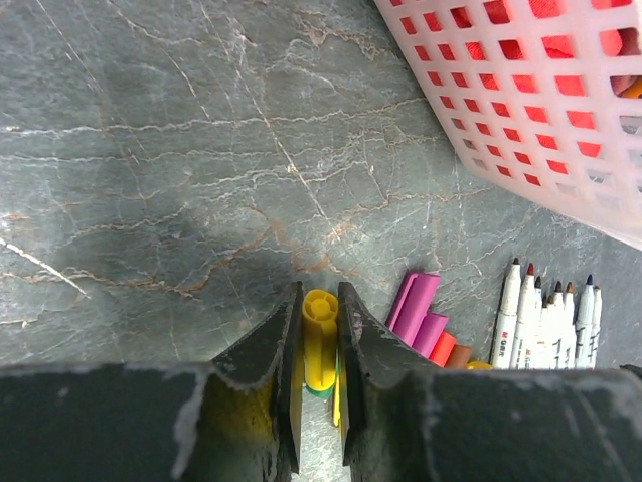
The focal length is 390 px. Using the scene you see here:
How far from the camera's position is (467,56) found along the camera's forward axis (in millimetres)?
114

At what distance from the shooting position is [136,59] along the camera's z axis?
11.0cm

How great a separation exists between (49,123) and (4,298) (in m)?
0.048

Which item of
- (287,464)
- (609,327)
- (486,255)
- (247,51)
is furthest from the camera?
(609,327)

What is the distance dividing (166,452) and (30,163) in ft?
0.339

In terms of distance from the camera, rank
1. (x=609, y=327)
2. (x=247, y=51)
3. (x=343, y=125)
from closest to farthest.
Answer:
1. (x=247, y=51)
2. (x=343, y=125)
3. (x=609, y=327)

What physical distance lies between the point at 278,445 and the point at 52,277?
87 millimetres

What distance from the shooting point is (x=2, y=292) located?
10.5 centimetres

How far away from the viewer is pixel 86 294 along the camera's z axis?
0.115 metres

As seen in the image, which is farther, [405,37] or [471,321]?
[471,321]

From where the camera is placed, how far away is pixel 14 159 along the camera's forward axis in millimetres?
101

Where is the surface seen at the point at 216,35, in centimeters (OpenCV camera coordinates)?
(-3.2, -6.3, 12.0)

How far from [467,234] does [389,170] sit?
6.3 centimetres

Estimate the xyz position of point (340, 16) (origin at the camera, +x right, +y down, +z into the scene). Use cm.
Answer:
(0.7, -8.0, 13.9)

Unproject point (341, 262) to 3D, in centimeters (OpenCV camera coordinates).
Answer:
(0.8, 0.9, 16.1)

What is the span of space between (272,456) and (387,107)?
0.134 m

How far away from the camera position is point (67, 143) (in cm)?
10.6

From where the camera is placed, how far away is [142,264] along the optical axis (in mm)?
122

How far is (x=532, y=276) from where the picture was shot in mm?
227

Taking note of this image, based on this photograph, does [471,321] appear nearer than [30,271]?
No

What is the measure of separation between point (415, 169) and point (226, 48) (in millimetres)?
91

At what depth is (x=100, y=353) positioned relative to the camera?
0.395ft

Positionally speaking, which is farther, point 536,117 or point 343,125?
point 343,125
